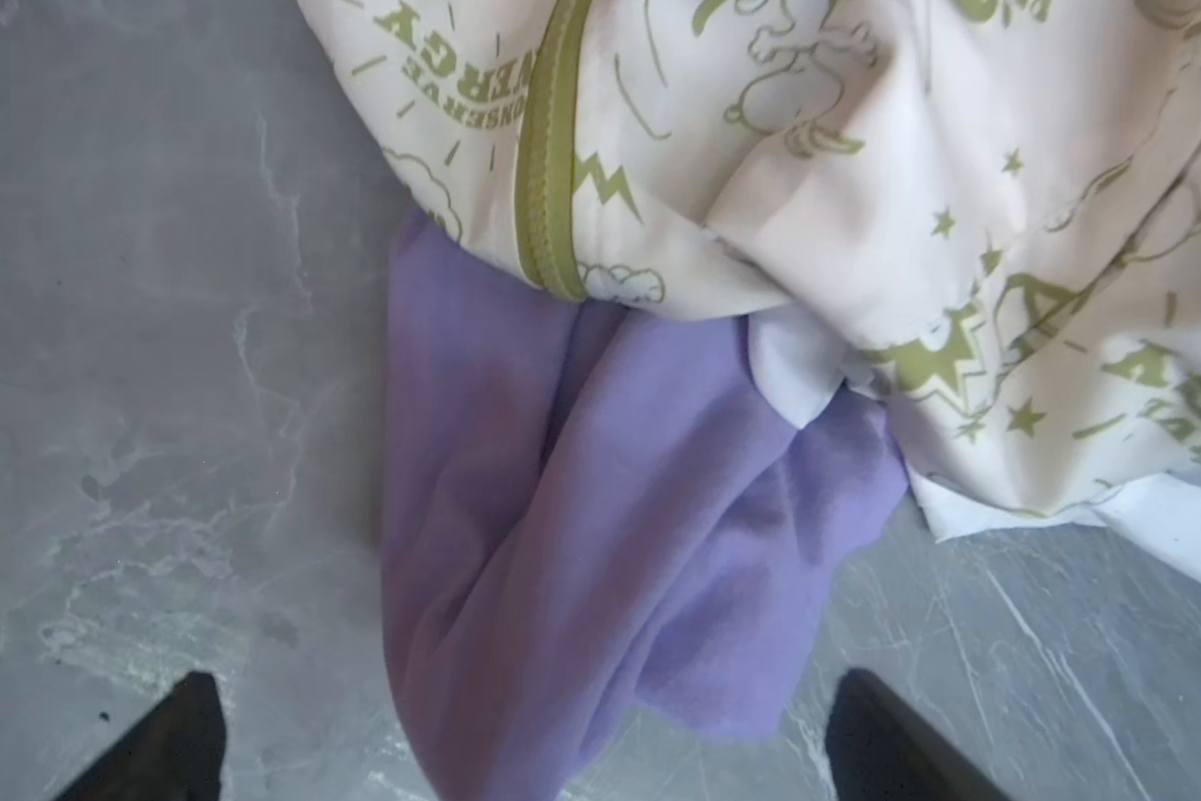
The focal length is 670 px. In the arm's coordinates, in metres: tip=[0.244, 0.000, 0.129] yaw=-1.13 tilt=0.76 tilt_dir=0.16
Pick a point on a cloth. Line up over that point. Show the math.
Cloth: pixel (584, 516)
Where the gripper would land: (456, 636)
Gap right in the image: about 0.029 m
Gap up in the image: about 0.026 m
Image right, in the arm's axes = (cos(yaw), sin(yaw)) = (cos(-1.13), sin(-1.13)) = (0.427, -0.904)
Image up, in the arm's axes = (-sin(yaw), cos(yaw)) = (0.904, 0.427)
Move = gap right * image right + gap up * image up = 0.029 * (0.427, -0.904) + 0.026 * (0.904, 0.427) = (0.036, -0.015) m
New position = tip + move = (0.244, 0.000) + (0.036, -0.015) = (0.280, -0.015) m
Length of the move = sqrt(0.036^2 + (-0.015)^2) = 0.039 m
Lined up before the move (within 0.02 m)? 0.039 >= 0.02, so no
